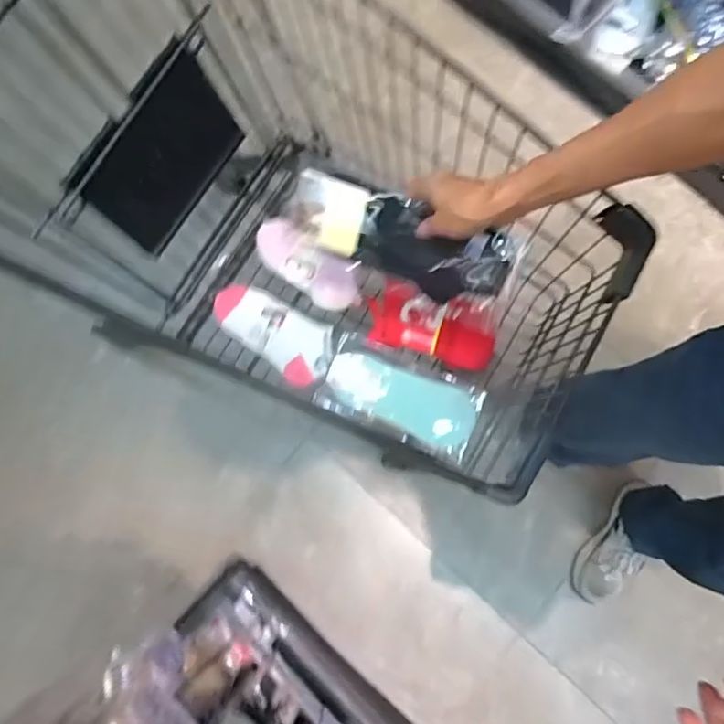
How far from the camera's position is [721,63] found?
342 millimetres

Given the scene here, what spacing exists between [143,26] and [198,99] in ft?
2.722

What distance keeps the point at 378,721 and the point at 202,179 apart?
3.166 ft

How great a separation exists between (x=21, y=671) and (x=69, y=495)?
0.354 metres

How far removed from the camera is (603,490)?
1138 millimetres

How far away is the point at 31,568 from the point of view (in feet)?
3.759

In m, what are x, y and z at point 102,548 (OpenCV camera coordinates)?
(-0.580, 0.417, 1.202)

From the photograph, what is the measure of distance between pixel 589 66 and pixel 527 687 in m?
1.380

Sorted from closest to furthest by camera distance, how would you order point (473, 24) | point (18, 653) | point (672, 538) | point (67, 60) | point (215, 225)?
point (67, 60)
point (215, 225)
point (672, 538)
point (18, 653)
point (473, 24)

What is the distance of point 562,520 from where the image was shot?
3.815ft

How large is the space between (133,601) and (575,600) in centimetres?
94.6

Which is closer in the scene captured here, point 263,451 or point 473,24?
point 263,451

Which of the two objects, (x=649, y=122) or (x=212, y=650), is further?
(x=212, y=650)

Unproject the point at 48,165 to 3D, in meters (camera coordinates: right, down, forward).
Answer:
(-0.325, -0.203, 0.557)

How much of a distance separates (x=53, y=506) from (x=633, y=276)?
4.119 ft

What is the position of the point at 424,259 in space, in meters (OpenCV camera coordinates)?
(0.071, -0.117, 0.610)

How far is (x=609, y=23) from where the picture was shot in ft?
3.815

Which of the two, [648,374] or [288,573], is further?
[288,573]

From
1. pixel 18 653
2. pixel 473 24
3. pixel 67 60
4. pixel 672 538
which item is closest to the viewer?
pixel 67 60

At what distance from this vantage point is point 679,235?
1271mm

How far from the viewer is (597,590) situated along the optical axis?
1.129 m

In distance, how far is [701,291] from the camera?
1260mm

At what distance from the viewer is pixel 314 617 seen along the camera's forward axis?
3.723ft
